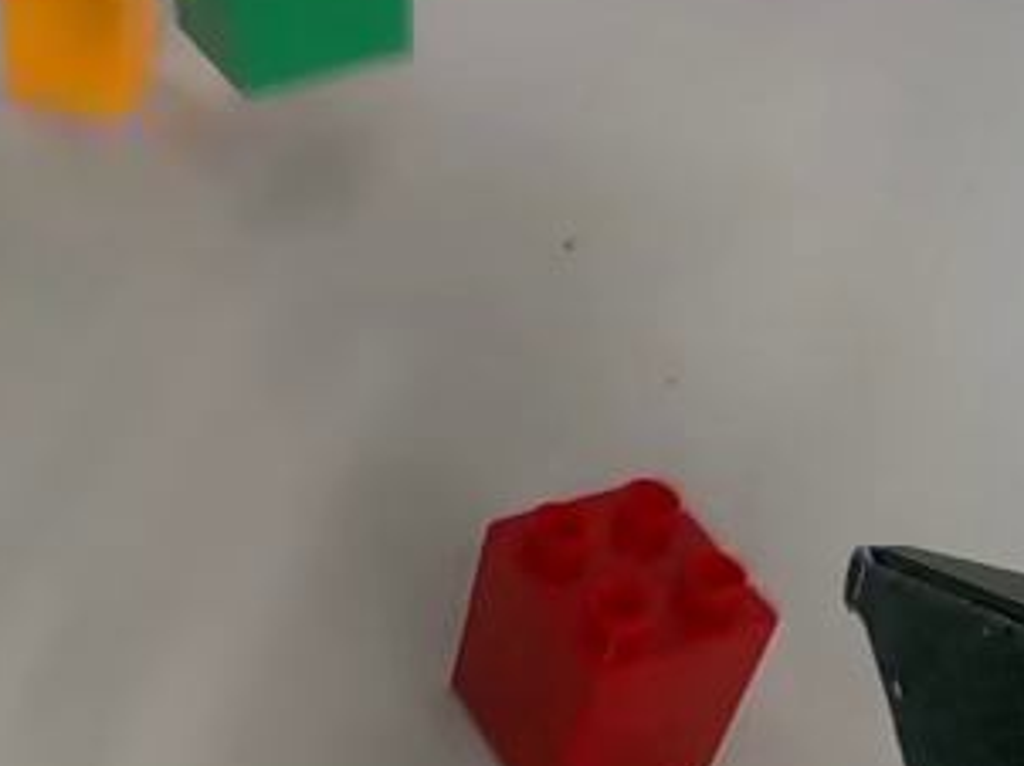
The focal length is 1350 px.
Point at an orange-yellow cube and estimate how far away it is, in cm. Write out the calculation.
Pixel: (79, 11)
Edges: (1, 11), (154, 11)
Size in the image = 154 - 1 = 153 px
Actual size: about 3.8 cm
Depth = focal length * actual size / size in the image = 1350 * 3.8 / 153 = 33.5 cm
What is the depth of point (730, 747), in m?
0.220
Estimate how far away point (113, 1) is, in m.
0.332
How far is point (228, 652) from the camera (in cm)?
22.5
